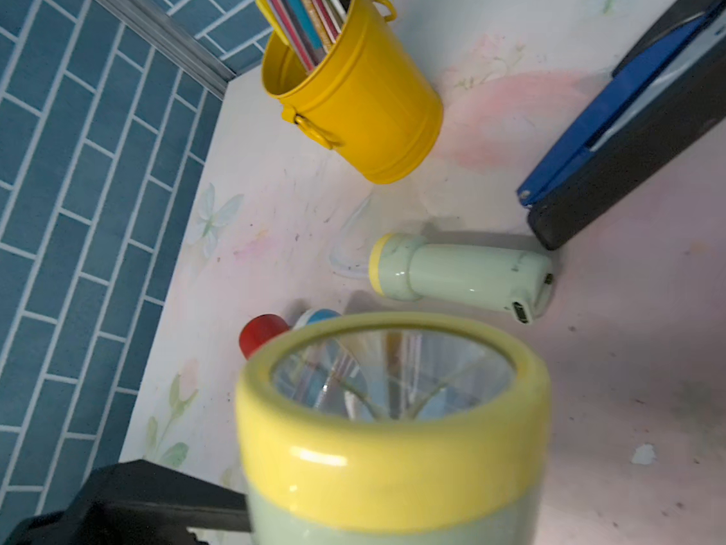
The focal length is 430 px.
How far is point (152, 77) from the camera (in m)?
0.612
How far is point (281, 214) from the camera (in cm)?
47.9
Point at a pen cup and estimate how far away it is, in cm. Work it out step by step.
Location: (363, 104)
Opposite edges: (301, 128), (411, 58)
Apparent size = √((411 − 301)² + (128 − 58)²) = 130 px
Real size ≈ 9.7 cm
Depth = focal length × real size ÷ apparent size = 430 × 9.7 ÷ 130 = 32.1 cm
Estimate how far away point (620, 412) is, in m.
0.234
